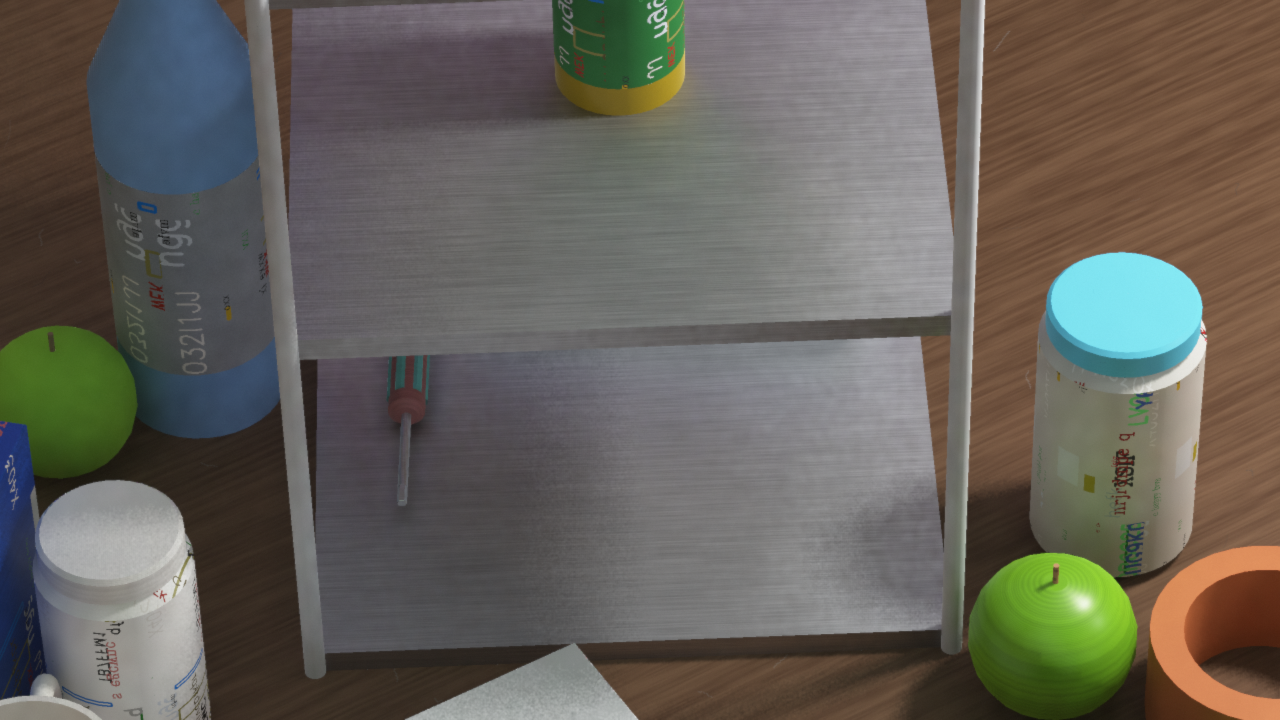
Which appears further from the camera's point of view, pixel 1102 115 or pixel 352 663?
pixel 1102 115

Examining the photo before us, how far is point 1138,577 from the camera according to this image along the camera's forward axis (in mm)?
2344

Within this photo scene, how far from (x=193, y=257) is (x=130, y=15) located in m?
0.123

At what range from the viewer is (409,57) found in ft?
7.558

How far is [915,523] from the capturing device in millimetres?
2356

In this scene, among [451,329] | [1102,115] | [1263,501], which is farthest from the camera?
[1102,115]

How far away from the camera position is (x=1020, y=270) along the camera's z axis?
249.1cm

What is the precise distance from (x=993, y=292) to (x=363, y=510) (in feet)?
1.073

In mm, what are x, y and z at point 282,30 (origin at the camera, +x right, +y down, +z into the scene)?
(-178, -164, 2629)

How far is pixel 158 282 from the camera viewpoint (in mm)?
2354

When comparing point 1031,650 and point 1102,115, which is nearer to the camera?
point 1031,650

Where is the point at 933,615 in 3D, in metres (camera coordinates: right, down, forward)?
(0.129, 0.112, 2.314)

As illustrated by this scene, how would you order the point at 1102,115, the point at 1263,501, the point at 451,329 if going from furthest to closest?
the point at 1102,115 > the point at 1263,501 > the point at 451,329

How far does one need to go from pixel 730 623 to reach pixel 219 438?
26.8 centimetres

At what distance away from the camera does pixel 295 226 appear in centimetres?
222.5

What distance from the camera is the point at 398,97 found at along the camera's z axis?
2284 mm

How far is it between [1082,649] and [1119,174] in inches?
14.59

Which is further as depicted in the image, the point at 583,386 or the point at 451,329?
the point at 583,386

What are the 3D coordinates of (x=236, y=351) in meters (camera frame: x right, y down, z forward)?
(-0.183, -0.004, 2.389)

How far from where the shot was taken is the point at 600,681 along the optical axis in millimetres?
2253

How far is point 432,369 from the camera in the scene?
2433 millimetres

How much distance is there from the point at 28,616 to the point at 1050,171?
22.78 inches

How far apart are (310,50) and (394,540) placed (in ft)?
0.733
